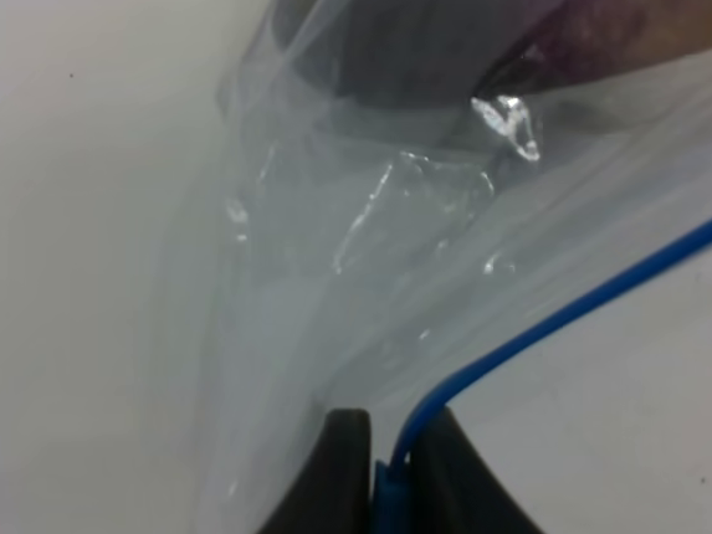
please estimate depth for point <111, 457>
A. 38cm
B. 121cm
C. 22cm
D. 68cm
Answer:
C
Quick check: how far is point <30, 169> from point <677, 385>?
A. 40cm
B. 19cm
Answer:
B
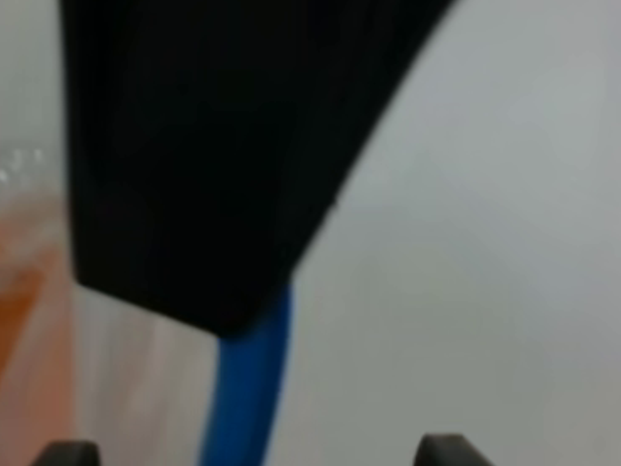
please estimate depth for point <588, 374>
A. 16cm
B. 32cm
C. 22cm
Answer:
C
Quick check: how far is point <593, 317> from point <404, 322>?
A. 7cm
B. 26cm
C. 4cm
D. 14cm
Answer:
C
